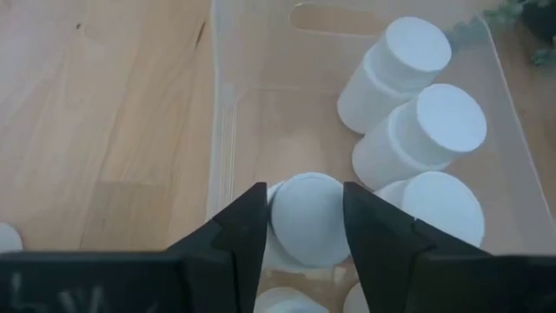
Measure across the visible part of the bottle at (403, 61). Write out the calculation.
Real size ≈ 7.4 cm
Edge pixels: (348, 126), (434, 26)
Size in the image = √((434 − 348)² + (126 − 26)²) = 132 px
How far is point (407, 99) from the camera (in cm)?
14.8
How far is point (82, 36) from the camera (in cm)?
19.5
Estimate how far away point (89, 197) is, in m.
0.162
